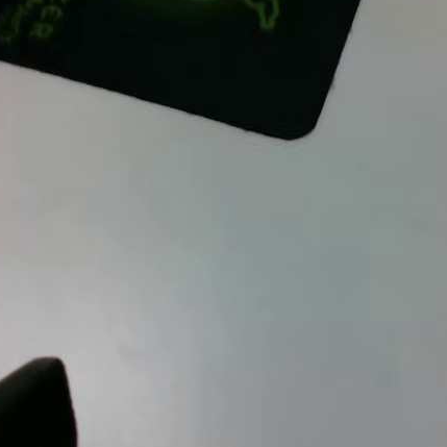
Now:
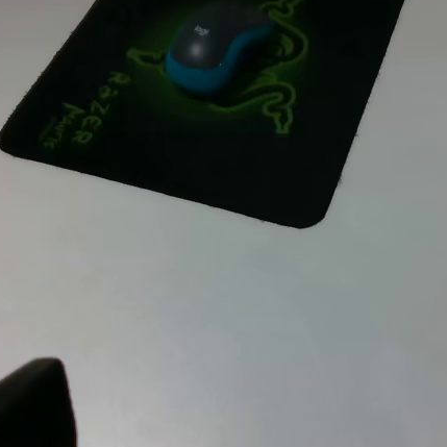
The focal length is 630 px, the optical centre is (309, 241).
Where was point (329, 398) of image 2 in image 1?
[320, 324]
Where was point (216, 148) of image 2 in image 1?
[193, 45]
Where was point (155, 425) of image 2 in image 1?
[137, 352]
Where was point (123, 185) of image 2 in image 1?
[90, 88]
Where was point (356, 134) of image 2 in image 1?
[351, 31]
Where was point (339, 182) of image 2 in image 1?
[331, 86]
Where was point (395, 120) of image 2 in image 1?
[394, 13]
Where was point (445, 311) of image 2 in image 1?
[443, 231]
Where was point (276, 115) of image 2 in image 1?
[260, 6]
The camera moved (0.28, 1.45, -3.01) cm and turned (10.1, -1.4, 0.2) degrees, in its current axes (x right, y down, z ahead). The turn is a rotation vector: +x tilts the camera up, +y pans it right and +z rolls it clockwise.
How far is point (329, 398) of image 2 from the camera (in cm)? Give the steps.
In image 1: (320, 324)
Lens distortion: small
Without the rotation = (320, 324) rotated by (-10.1, 1.4, -0.2) degrees = (337, 441)
Parallax in y = 441 − 398 = 43 px
Pixels from centre = 441 − 241 = 200 px
Depth = (focal length × move down − pixels from centre × move ahead) / parallax = (630 × 1.45 − 200 × (-3.01)) / 43 = (913.5 − (-602)) / 43 = 1515.5 / 43 = 35.2 cm
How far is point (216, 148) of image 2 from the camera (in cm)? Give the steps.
In image 1: (193, 45)
Lens distortion: small
Without the rotation = (193, 45) rotated by (-10.1, 1.4, -0.2) degrees = (212, 163)
Parallax in y = 163 − 148 = 15 px
Pixels from centre = 163 − 241 = -78 px
Depth = (focal length × move down − pixels from centre × move ahead) / parallax = (630 × 1.45 − (-78) × (-3.01)) / 15 = (913.5 − 234.78) / 15 = 678.72 / 15 = 45.2 cm
